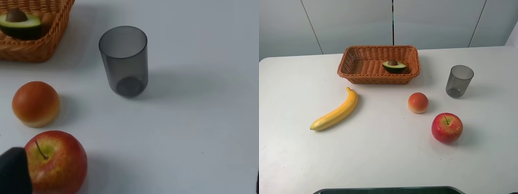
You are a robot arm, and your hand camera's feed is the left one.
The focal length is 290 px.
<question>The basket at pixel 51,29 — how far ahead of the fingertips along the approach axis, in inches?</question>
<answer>approximately 15in</answer>
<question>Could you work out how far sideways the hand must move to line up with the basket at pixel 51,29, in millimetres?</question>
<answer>left by 138mm</answer>
